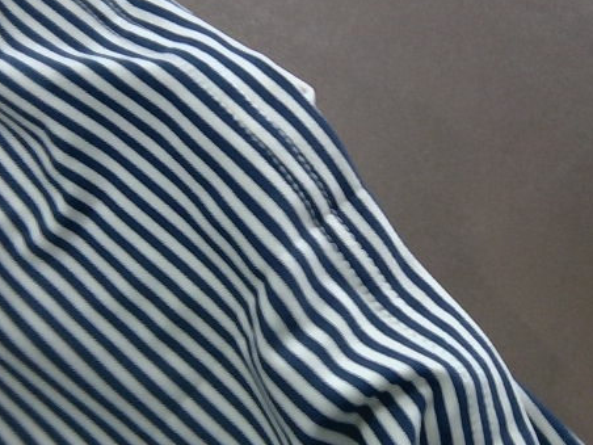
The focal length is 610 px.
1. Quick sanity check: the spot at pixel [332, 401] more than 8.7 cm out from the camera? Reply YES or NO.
YES.
